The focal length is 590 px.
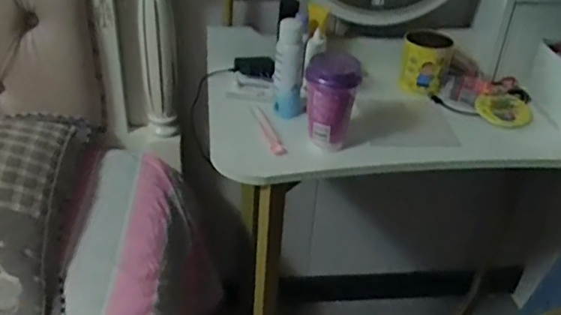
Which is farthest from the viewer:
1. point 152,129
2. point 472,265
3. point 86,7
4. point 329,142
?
point 472,265

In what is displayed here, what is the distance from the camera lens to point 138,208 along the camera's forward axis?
1.055m

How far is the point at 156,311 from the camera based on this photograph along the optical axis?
3.050ft

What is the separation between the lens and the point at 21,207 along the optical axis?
0.911m

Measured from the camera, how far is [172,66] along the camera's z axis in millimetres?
1125

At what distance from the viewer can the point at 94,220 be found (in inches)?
40.62

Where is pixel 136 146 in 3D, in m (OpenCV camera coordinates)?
(-0.297, -0.022, 1.223)

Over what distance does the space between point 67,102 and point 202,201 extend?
0.338 metres

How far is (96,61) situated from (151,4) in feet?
0.545

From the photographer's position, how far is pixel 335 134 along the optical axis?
34.46 inches

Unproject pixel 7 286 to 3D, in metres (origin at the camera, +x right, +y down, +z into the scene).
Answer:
(-0.391, 0.185, 0.847)

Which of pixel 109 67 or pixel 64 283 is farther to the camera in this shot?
pixel 109 67

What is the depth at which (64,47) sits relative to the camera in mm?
1077

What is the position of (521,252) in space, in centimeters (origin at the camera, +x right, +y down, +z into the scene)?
(60.2, 23.7, 147.7)

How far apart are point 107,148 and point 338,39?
20.22 inches

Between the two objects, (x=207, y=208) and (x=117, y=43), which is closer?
(x=117, y=43)

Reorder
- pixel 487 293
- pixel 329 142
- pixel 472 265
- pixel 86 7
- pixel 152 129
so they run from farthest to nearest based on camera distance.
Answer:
1. pixel 487 293
2. pixel 472 265
3. pixel 152 129
4. pixel 86 7
5. pixel 329 142

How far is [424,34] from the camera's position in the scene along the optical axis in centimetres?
114.4

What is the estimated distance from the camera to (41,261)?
901 mm

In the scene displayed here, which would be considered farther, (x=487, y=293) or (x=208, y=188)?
(x=487, y=293)

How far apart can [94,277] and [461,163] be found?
606mm

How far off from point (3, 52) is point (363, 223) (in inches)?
34.10

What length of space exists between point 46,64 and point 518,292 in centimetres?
136.7
